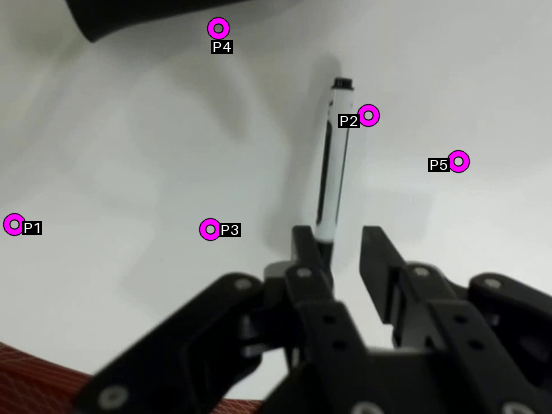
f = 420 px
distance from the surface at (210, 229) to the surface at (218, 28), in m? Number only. 0.108
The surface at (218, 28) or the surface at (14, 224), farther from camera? surface at (14, 224)
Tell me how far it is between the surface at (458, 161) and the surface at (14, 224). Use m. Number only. 0.247
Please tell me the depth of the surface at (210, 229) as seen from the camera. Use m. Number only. 0.242
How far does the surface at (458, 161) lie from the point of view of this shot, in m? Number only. 0.220
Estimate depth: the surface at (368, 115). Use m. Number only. 0.208
